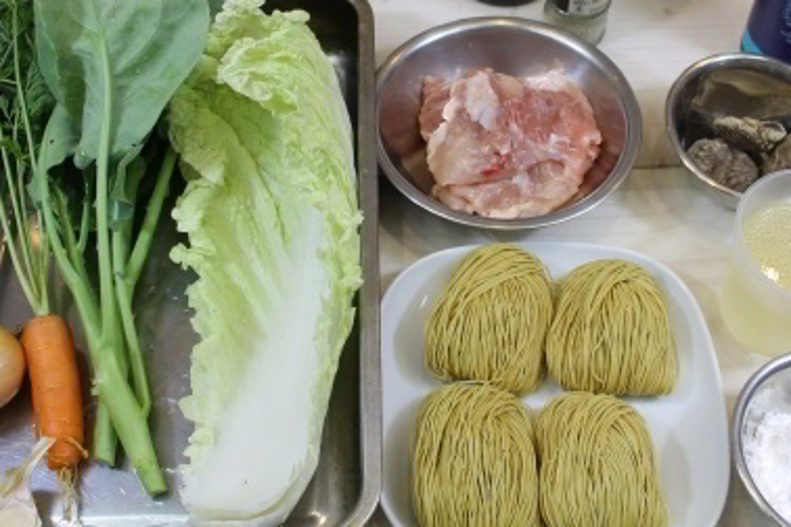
Q: Would you mind estimating how wide the metal bowl at (513, 61) is?
A. 2.3 cm B. 8.5 cm C. 16.3 cm D. 4.5 cm
A: C. 16.3 cm
Q: The metal bowl at (513, 61) is how far from the camera?
A. 213.4 cm B. 137.9 cm C. 89.1 cm D. 57.6 cm
A: C. 89.1 cm
Q: Next, the distance between the metal bowl at (513, 61) and the stainless steel tray at (120, 519).
A. 19.2 cm B. 37.3 cm
A: B. 37.3 cm
